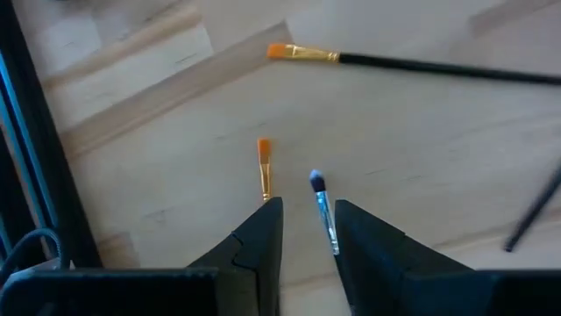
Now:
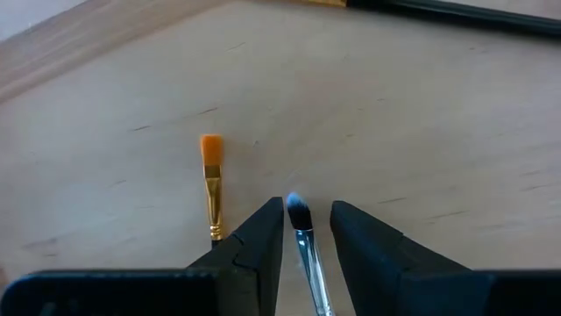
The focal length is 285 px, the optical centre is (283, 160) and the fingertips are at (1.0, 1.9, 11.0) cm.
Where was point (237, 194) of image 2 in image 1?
[281, 173]
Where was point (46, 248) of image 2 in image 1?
[157, 217]
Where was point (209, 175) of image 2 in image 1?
[263, 162]
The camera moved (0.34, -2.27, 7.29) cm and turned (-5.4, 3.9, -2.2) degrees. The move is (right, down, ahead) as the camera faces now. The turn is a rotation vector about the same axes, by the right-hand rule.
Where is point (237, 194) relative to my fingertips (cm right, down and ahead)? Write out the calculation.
In image 1: (281, 173)
Lens distortion: small
Without the rotation = (281, 173) rotated by (5.4, -3.9, 2.2) degrees = (262, 146)
Parallax in y = 146 - 194 = -48 px
Pixels from centre = 146 - 160 = -14 px
Depth = (focal length × move down - pixels from centre × move ahead) / parallax = (285 × (-2.27) - (-14) × 7.29) / (-48) = (-646.95 - (-102.06)) / (-48) = -544.89 / (-48) = 11.4 cm
Right of the camera = (x - centre x) × depth / focal length = (237 - 283) × 11.4 / 285 = -1.8 cm
Down from the camera = (y - centre y) × depth / focal length = (194 - 160) × 11.4 / 285 = 1.4 cm
Offset = (right, down, depth) - fingertips = (-1.8, 1.4, 11.4) - (1.0, 1.9, 11.0) = (-2.8, -0.5, 0.4) cm
If I closed now, would that point be between the fingertips? maybe
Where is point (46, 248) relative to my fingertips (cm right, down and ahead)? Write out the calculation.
In image 1: (157, 217)
Lens distortion: small
Without the rotation = (157, 217) rotated by (5.4, -3.9, 2.2) degrees = (133, 186)
Parallax in x = 133 - 46 = 87 px
Pixels from centre = 133 - 283 = -150 px
Depth = (focal length × move right - pixels from centre × move ahead) / parallax = (285 × 0.34 - (-150) × 7.29) / 87 = (96.9 - (-1093.5)) / 87 = 1190.4 / 87 = 13.7 cm
Right of the camera = (x - centre x) × depth / focal length = (46 - 283) × 13.7 / 285 = -11.4 cm
Down from the camera = (y - centre y) × depth / focal length = (248 - 160) × 13.7 / 285 = 4.2 cm
Offset = (right, down, depth) - fingertips = (-11.4, 4.2, 13.7) - (1.0, 1.9, 11.0) = (-12.4, 2.3, 2.7) cm
If I closed now, would that point be between the fingertips? no
